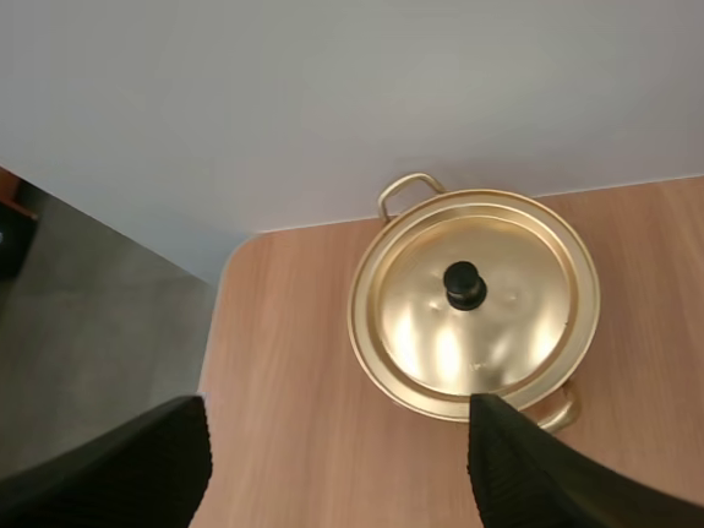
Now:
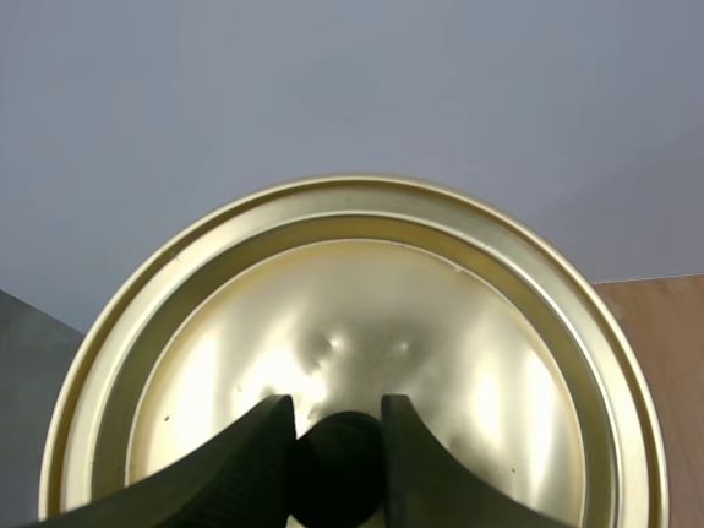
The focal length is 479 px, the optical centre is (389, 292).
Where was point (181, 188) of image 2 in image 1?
[215, 44]
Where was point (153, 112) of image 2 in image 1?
out of view
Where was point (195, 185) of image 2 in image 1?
[230, 39]
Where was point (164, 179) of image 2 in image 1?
[193, 32]
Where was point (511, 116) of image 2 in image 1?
out of view
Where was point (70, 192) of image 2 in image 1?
[93, 63]
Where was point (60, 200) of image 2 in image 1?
[86, 75]
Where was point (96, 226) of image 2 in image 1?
[132, 110]
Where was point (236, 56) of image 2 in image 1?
out of view
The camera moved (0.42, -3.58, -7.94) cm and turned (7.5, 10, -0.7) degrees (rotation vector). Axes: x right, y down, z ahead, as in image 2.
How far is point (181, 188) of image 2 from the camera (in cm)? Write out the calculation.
Same point in image 1: (215, 44)
Lens distortion: small
With the camera's turn undone = (215, 44) rotated by (-7.5, -10, 0.7) degrees = (130, 100)
Shift in y = 100 - 188 = -88 px
Pixels from centre = 100 - 292 = -192 px
Depth = (focal length * move down - pixels from centre * move ahead) / shift = (479 * (-3.58) - (-192) * (-7.94)) / (-88) = (-1714.82 - 1524.48) / (-88) = -3239.3 / (-88) = 36.8 cm
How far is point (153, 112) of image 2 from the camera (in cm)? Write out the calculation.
Same point in image 1: out of view, so can't triangulate
Depth by eye ≈ 30.1 cm
